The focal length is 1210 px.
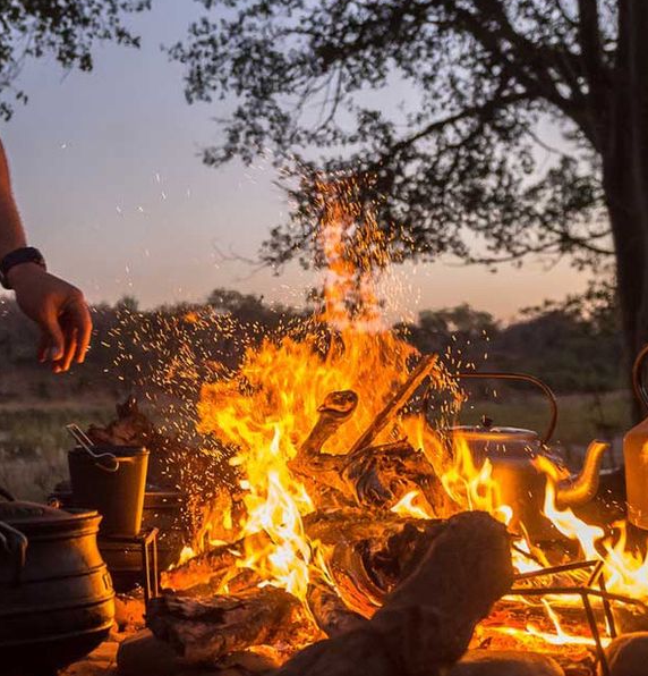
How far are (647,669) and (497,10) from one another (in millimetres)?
8885

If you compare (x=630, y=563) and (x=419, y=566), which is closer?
(x=419, y=566)

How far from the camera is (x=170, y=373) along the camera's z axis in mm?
6147

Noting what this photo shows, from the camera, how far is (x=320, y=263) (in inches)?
351

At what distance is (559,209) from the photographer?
11991 mm

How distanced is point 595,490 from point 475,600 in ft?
4.99

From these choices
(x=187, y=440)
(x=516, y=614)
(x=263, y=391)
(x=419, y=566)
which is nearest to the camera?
(x=419, y=566)

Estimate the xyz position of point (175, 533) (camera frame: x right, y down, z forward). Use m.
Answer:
(-0.65, 0.85, 5.38)

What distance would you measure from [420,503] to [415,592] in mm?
1774

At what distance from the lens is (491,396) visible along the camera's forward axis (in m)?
30.1

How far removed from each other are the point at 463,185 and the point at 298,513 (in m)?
6.98

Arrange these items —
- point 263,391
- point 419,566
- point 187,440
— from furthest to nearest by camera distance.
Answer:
1. point 187,440
2. point 263,391
3. point 419,566

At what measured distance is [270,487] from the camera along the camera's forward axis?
4827mm

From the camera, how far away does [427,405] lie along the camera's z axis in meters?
5.91

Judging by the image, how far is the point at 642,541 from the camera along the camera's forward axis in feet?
20.7

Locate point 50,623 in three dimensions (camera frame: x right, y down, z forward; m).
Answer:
(-0.76, 0.79, 3.43)

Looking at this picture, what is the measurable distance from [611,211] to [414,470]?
6.18 m

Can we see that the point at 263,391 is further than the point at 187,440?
No

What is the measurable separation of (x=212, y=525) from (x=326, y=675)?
2693 millimetres

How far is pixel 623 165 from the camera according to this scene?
33.0 feet

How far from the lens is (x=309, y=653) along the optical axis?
258 cm

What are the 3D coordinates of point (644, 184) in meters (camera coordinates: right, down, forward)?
(2.49, -1.19, 9.28)

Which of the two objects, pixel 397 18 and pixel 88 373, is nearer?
pixel 397 18
